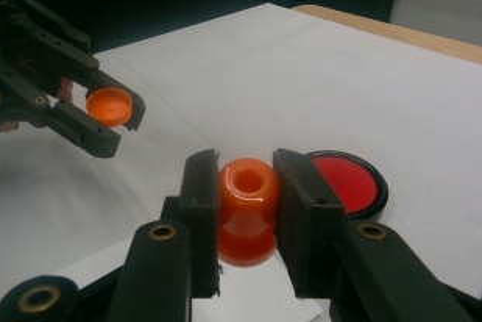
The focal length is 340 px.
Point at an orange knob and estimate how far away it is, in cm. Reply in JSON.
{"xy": [247, 178], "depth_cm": 9.6}
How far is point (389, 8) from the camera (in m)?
1.574
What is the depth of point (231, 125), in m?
0.314
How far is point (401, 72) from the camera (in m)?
0.359
